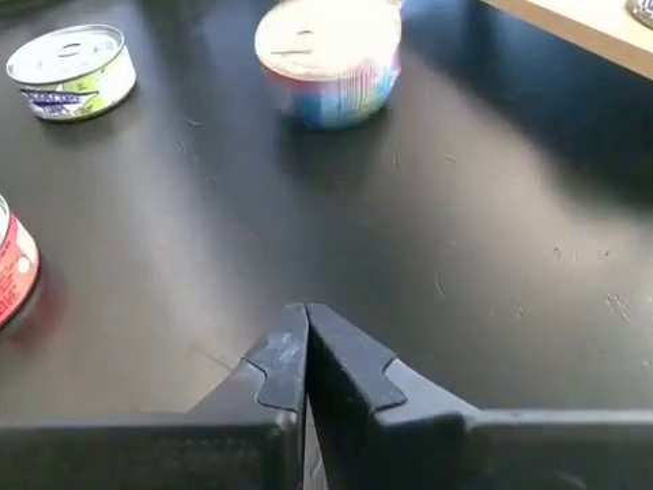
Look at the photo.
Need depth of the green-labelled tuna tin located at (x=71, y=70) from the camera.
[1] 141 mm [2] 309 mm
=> 2
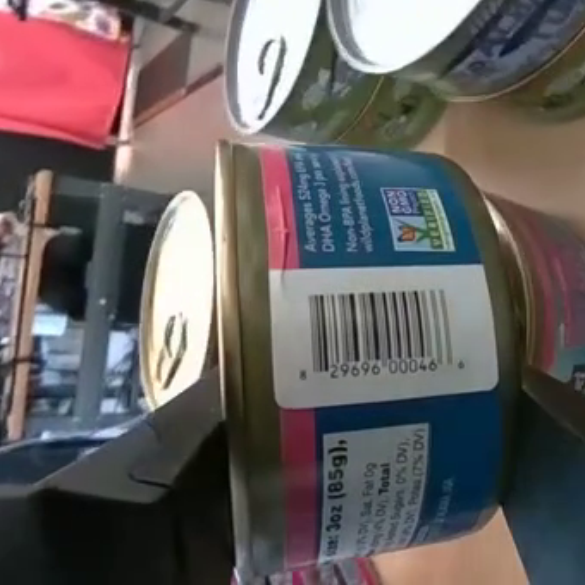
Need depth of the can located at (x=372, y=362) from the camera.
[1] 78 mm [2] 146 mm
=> 1
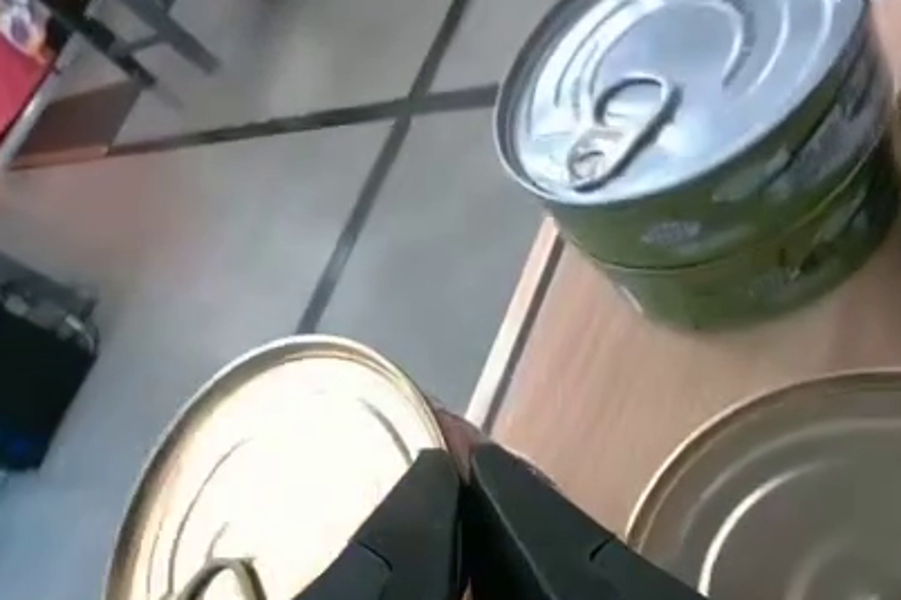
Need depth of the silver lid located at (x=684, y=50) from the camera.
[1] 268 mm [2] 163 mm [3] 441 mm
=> 2
